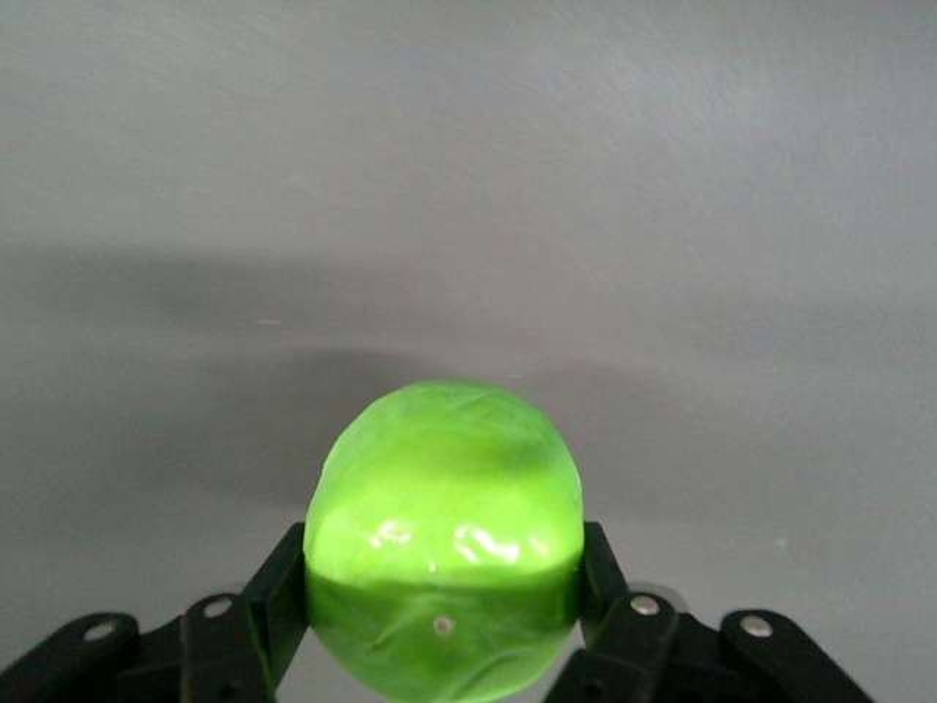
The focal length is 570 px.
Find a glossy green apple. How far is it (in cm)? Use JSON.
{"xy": [444, 541], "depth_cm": 12.1}
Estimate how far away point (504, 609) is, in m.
0.123
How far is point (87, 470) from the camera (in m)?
0.274
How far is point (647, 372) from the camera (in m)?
0.276
